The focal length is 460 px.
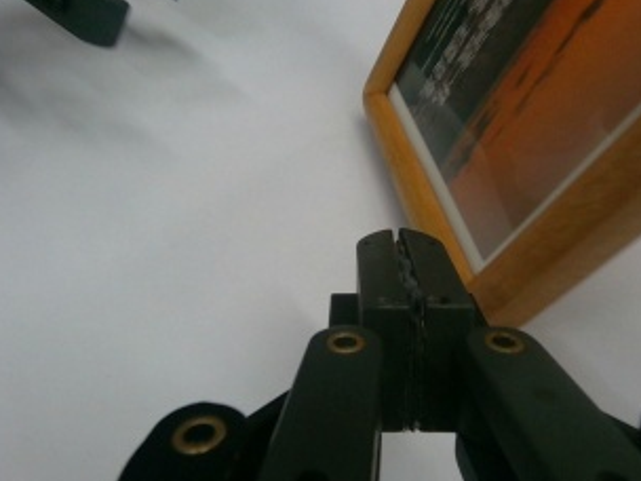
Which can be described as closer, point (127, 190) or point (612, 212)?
point (612, 212)

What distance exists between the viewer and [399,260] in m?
0.09

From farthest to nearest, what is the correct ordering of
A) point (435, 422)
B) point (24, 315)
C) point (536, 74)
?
point (24, 315)
point (536, 74)
point (435, 422)

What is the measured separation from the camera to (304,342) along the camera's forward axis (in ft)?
0.49

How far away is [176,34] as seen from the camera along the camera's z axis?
10.26 inches

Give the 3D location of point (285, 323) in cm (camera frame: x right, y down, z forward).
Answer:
(-1.1, 2.8, 15.6)

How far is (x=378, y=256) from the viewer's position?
88 millimetres

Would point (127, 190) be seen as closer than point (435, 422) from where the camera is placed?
No

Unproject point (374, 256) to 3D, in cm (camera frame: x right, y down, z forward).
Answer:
(1.1, 0.3, 8.8)

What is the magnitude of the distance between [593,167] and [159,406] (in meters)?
0.14

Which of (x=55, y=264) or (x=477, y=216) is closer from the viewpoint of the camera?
(x=477, y=216)

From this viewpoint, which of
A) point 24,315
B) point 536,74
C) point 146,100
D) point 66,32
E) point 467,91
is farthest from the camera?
point 66,32

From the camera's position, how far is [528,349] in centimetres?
6.5

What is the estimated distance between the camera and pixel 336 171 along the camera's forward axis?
19.3 centimetres

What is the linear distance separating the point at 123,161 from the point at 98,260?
0.05 m

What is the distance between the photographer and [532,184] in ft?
0.37

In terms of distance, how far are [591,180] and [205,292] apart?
0.13m

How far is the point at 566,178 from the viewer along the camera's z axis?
10.1 cm

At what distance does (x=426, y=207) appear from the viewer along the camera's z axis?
0.15m

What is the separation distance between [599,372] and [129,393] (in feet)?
0.48

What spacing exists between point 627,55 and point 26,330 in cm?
19.2

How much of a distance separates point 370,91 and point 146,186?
101 mm

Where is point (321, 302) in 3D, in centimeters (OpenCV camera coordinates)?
(0.1, 2.1, 15.9)
